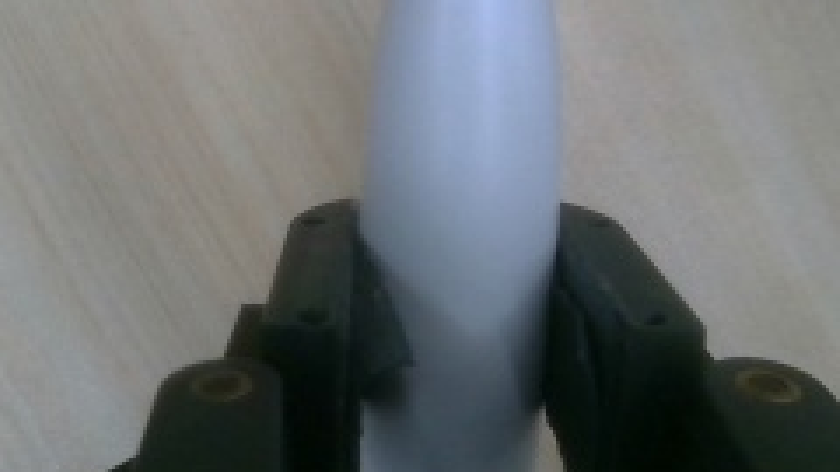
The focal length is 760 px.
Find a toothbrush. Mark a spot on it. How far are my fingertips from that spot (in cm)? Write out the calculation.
Where the fingertips would meet: pixel (436, 267), depth ≈ 11.2 cm
Toothbrush: pixel (463, 120), depth ≈ 8.3 cm
Ahead = object depth − fingertip depth = 8.3 − 11.2 = -2.9 cm
Right of the fingertips ≈ 0.1 cm
Down from the fingertips ≈ -1.8 cm
Distance = √(ahead² + right² + down²) = √((-2.9)² + 0.1² + (-1.8)²) = 3.4 cm
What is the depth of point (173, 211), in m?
0.144
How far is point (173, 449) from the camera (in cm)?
6.2
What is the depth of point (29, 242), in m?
0.145
